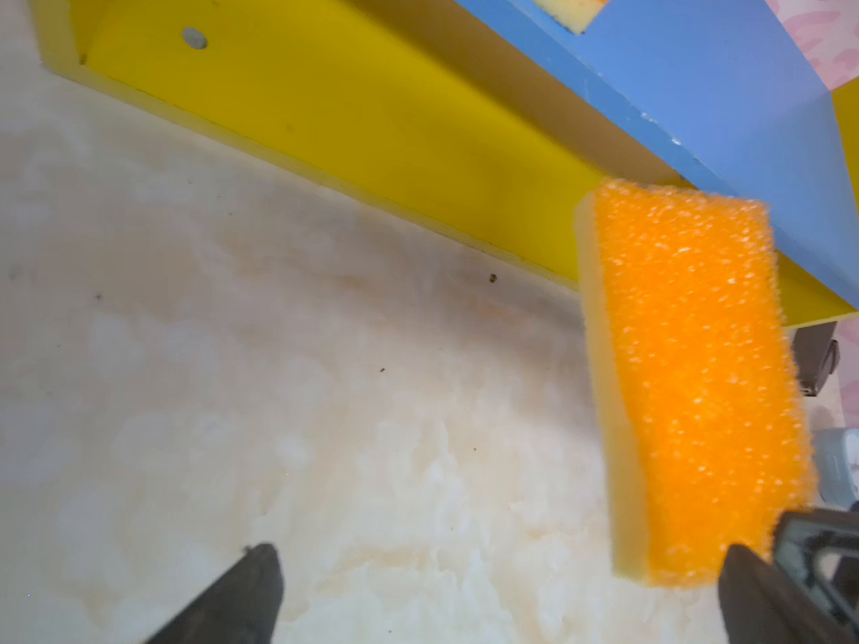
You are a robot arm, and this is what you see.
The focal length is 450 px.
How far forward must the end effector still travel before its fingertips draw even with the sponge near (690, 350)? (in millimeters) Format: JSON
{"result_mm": 58}

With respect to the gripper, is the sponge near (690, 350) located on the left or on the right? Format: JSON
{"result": "right"}

